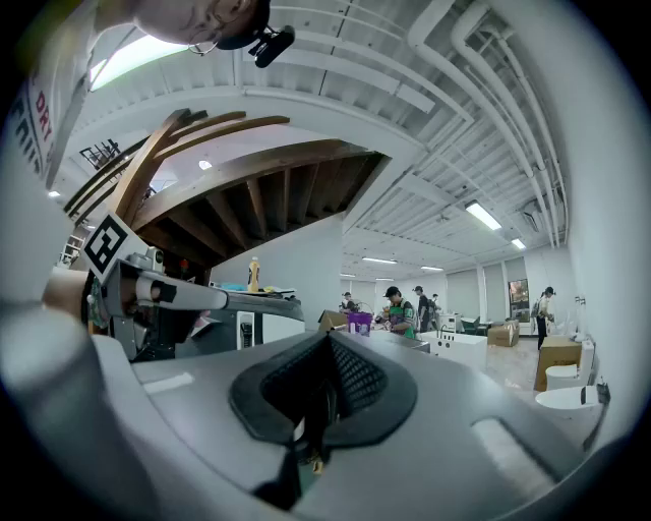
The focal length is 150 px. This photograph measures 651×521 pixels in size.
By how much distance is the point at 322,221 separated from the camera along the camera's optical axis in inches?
89.93

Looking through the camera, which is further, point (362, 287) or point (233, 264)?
point (362, 287)

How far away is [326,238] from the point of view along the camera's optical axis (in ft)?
7.413

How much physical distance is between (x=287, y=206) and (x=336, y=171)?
63.7 cm

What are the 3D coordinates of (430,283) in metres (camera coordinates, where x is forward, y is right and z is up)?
(4.920, 3.694, -1.019)

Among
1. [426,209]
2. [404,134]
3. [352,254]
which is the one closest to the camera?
[404,134]

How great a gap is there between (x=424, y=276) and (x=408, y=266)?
3.461ft

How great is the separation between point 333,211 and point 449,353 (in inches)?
134.26

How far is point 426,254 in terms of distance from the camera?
415.7 cm

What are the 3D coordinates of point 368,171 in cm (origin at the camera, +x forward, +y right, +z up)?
(165.5, 47.5, 98.9)

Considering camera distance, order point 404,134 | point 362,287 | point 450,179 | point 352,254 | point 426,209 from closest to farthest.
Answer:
point 404,134
point 450,179
point 426,209
point 352,254
point 362,287

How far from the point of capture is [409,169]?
1325mm

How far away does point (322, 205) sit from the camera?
190.9cm

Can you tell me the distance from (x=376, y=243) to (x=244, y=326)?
365.2 cm

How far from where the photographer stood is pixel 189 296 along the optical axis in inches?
4.66

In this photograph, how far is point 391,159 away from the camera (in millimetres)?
1268

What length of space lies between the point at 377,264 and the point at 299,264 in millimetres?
3391

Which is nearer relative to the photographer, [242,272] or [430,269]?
[242,272]

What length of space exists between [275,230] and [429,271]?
5.282 meters

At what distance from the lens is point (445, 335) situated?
8.341 feet

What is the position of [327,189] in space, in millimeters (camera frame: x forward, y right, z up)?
(1605, -16, 715)

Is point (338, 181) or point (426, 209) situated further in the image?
point (426, 209)

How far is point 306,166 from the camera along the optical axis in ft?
3.696
